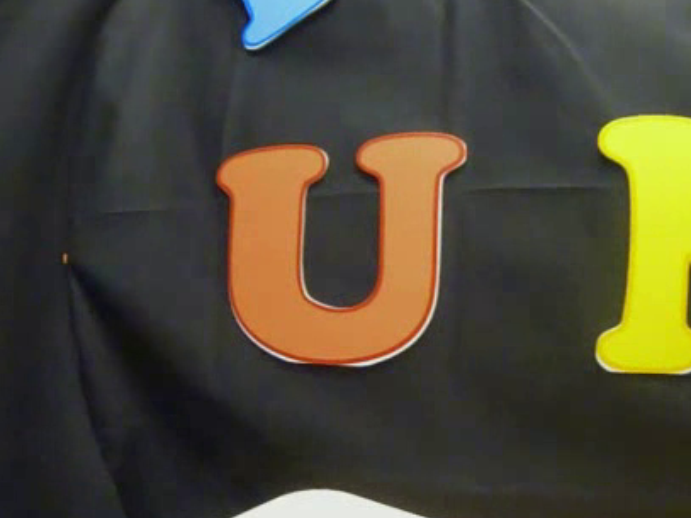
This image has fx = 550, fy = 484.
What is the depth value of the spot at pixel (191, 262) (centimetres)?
approx. 67.9 centimetres

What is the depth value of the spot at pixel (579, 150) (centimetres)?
approx. 50.5 centimetres

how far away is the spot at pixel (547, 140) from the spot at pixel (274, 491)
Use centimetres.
approx. 56.5 centimetres

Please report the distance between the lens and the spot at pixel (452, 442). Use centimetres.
approx. 52.9 centimetres

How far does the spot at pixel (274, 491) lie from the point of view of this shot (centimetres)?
approx. 62.3 centimetres

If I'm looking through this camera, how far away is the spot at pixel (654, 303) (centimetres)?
approx. 45.3 centimetres

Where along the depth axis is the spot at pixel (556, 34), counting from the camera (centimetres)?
approx. 53.2 centimetres

